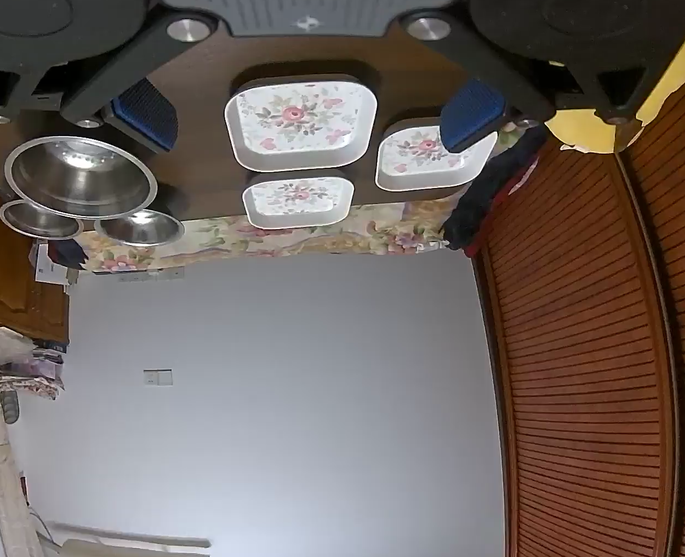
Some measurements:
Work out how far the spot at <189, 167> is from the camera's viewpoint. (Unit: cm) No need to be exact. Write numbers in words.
forty-eight centimetres
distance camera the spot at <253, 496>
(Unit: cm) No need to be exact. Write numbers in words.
two hundred one centimetres
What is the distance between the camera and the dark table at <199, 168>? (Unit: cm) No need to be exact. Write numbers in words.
forty-eight centimetres
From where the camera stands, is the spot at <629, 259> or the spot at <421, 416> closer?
the spot at <629, 259>
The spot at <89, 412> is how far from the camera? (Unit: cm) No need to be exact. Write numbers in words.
one hundred ninety-seven centimetres
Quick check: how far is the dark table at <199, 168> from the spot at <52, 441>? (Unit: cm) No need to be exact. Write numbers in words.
two hundred thirty-nine centimetres
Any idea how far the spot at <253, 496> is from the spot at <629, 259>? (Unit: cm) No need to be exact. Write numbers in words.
two hundred ten centimetres
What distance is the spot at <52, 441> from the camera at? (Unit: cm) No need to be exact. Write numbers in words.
one hundred eighty-eight centimetres
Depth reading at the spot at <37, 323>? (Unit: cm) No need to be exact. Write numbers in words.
one hundred seventy-three centimetres
